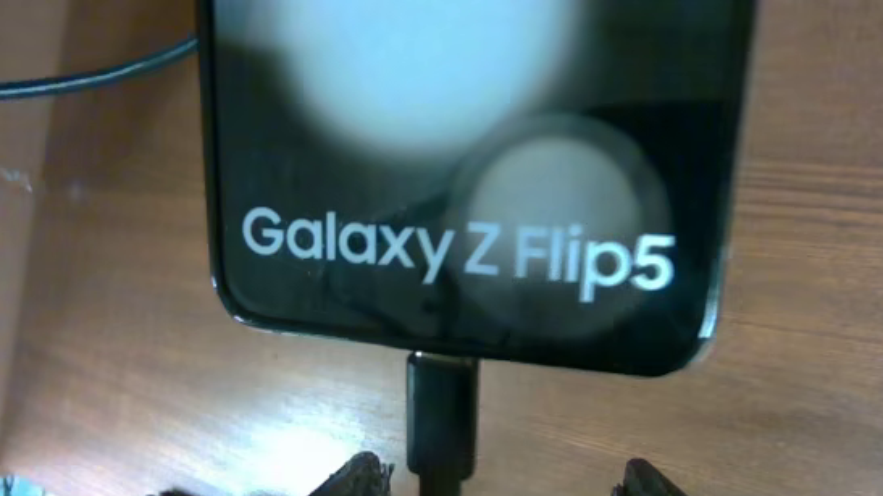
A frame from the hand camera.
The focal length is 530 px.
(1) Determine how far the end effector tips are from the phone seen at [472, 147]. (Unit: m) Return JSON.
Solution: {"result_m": 0.06}
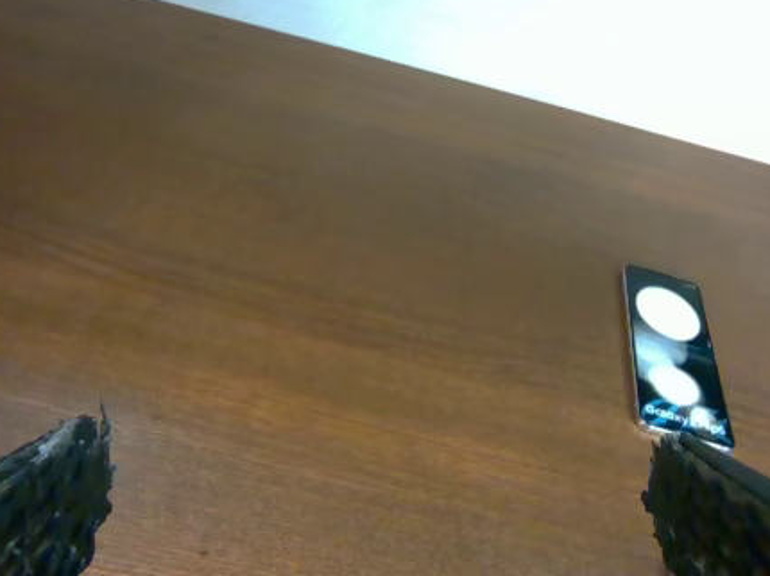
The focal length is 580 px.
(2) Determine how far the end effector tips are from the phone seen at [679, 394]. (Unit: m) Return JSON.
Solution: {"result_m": 0.40}
